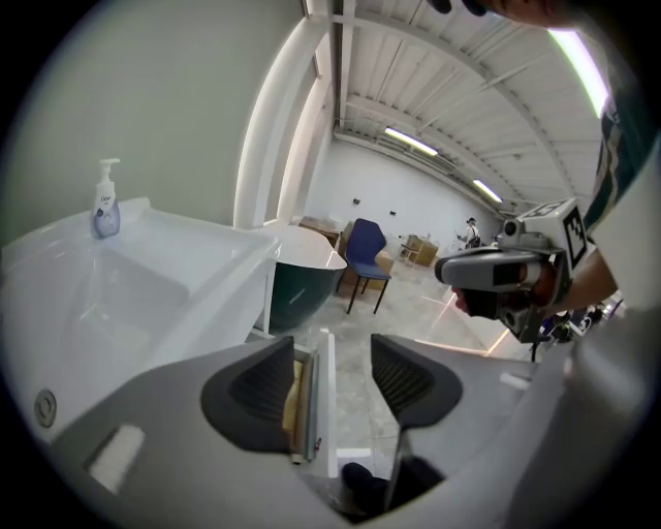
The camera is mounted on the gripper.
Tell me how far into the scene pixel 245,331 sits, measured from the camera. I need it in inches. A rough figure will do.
9 inches

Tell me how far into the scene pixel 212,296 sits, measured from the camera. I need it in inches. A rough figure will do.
6 inches

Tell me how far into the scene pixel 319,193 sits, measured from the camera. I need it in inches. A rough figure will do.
147 inches

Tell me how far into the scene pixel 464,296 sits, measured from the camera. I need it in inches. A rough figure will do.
6 inches

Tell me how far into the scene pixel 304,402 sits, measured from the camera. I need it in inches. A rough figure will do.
11 inches

